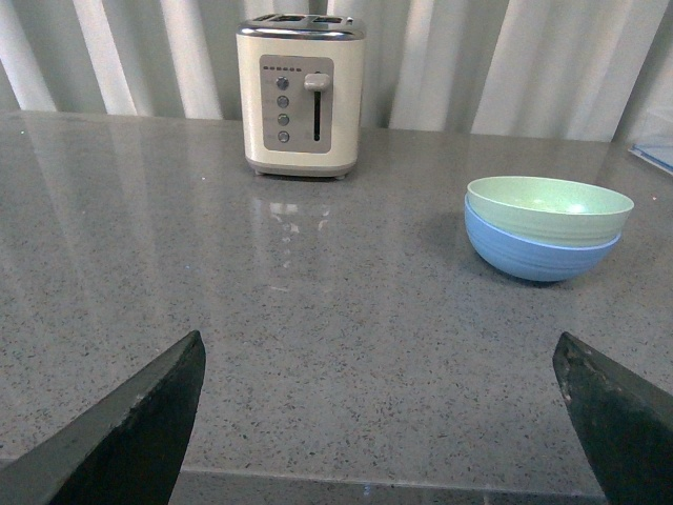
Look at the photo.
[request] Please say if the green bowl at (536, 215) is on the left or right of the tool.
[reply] right
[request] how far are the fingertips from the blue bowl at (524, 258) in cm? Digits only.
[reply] 28.7
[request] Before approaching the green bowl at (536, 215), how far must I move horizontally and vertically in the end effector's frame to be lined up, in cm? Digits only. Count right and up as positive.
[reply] (14.6, -6.2)
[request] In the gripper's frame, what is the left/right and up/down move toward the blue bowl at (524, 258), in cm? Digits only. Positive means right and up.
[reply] (14.8, -10.4)
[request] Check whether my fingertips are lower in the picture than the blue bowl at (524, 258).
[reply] yes
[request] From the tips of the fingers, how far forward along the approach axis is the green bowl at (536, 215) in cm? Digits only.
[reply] 21.8
